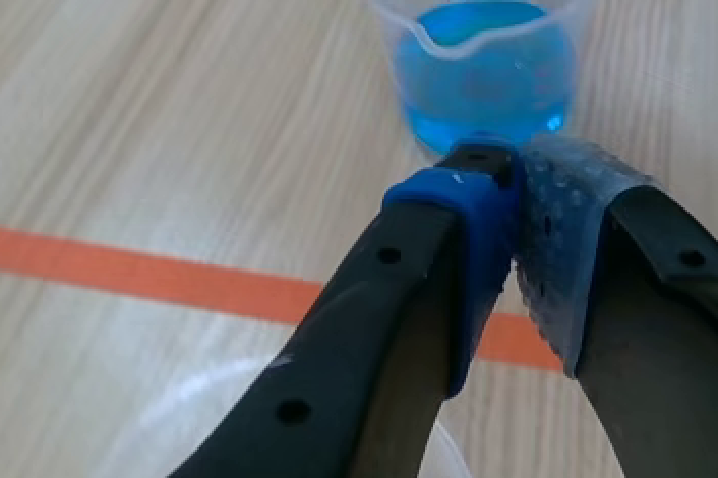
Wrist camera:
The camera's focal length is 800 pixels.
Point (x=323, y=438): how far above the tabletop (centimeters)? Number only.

21.1

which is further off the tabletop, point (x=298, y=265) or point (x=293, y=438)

point (x=293, y=438)

